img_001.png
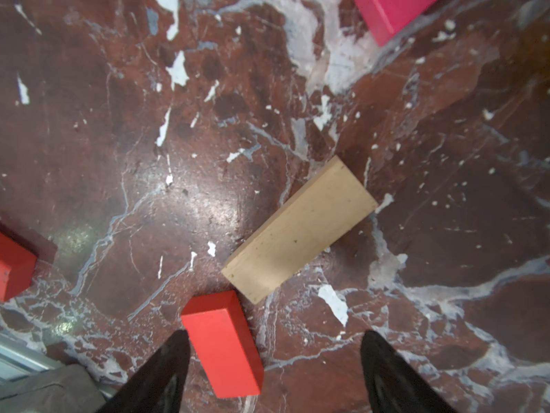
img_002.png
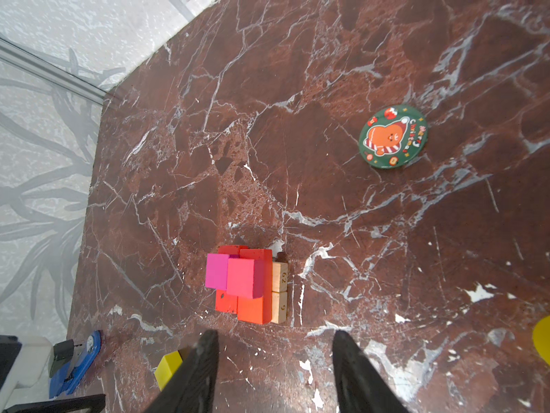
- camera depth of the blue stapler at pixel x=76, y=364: 422 mm.
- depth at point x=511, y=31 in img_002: 161 mm.
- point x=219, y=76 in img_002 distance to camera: 337 mm.
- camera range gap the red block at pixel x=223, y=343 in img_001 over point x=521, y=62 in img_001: 42 mm.
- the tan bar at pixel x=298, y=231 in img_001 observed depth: 104 mm.
